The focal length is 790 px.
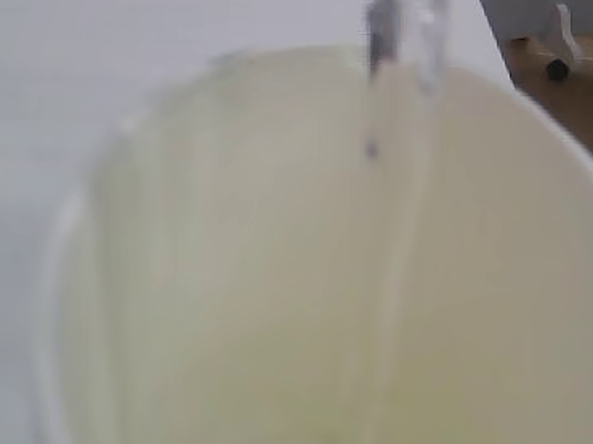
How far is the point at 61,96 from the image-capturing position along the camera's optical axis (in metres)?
0.346

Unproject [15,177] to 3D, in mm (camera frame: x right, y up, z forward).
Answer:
(-107, 17, 303)

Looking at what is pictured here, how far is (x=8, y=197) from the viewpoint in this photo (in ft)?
0.962

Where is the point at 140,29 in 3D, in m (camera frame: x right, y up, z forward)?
(-0.079, 0.097, 0.398)

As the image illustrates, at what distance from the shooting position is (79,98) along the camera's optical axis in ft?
1.138

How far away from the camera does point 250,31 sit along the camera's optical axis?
0.412 metres

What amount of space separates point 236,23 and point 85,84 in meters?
0.097

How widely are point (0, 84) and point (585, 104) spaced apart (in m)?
1.647

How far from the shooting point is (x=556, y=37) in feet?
6.185

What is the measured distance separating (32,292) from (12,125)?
0.096 meters

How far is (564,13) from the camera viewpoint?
6.141ft

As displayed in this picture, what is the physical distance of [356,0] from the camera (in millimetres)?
454

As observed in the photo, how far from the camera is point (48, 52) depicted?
0.371 metres

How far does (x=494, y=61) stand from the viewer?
0.419 m

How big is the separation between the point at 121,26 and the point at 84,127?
0.088m

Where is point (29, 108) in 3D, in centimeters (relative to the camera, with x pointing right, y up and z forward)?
(-11.3, 4.8, 33.6)
